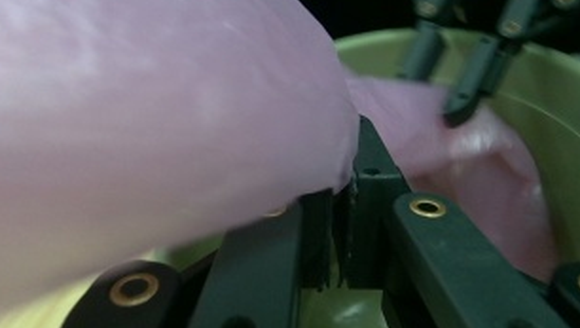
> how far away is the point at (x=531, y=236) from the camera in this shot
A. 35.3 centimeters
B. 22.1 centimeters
B
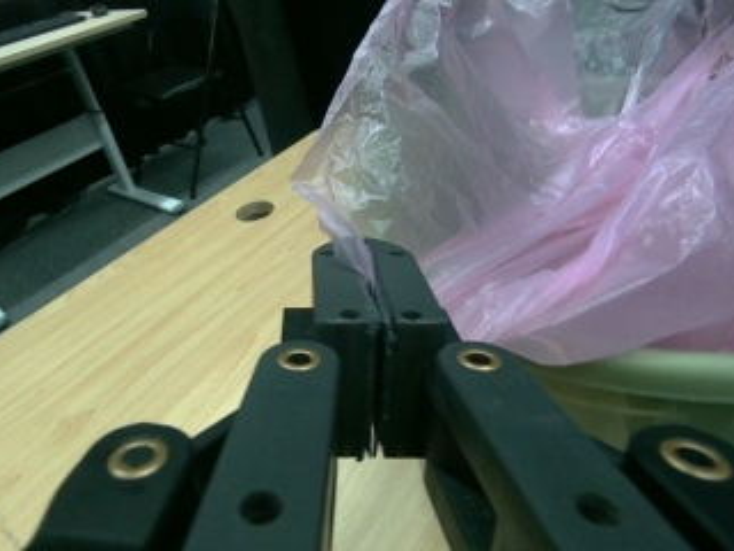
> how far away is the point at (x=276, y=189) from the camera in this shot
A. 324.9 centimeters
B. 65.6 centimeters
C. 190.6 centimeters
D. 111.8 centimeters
B
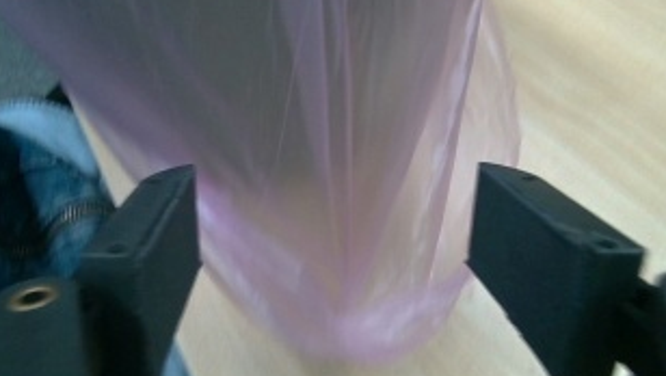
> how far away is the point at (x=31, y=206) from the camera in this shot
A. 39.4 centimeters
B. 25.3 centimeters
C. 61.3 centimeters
B
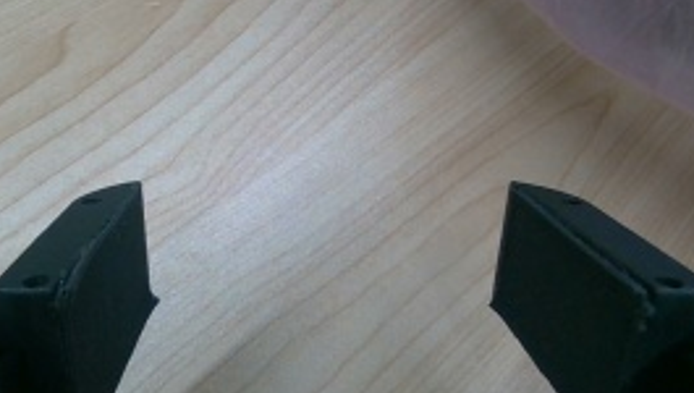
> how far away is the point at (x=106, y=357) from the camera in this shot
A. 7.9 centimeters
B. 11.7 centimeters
A
